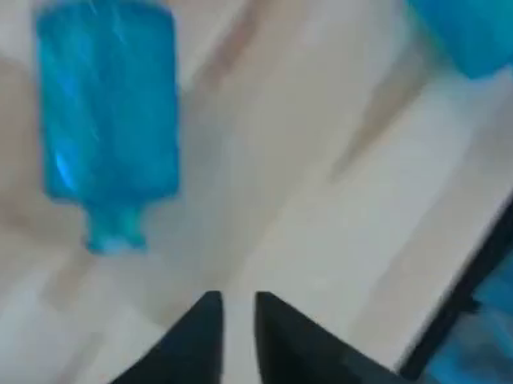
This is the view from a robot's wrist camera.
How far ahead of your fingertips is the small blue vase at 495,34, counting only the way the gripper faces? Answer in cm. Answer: 16.4 cm
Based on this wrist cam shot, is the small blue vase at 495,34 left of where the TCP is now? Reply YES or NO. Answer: NO
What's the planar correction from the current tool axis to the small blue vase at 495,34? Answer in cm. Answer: 15.3 cm right, then 8.3 cm up
